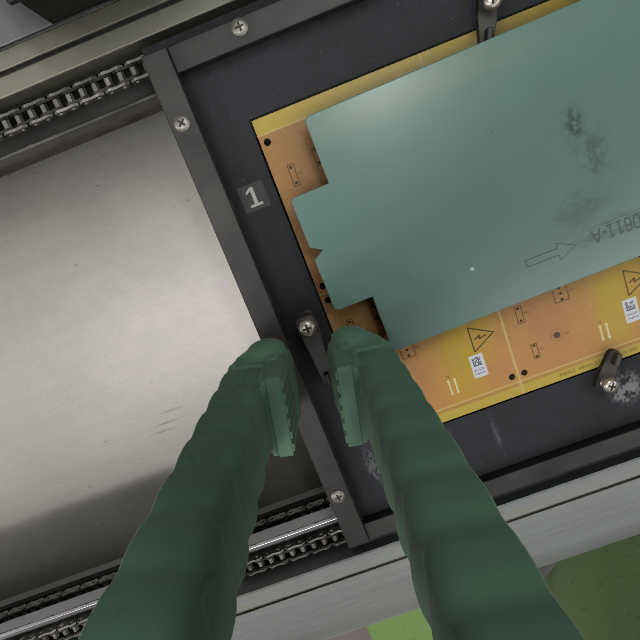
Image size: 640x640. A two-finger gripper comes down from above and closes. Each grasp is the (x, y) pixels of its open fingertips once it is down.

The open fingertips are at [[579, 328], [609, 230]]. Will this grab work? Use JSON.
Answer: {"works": false, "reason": "misses"}

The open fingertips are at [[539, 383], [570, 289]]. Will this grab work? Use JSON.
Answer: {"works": false, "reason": "misses"}

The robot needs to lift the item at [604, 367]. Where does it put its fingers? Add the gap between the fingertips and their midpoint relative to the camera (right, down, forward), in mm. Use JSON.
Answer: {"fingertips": [[575, 368], [636, 371]], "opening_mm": 31, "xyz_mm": [142, 25, 263]}

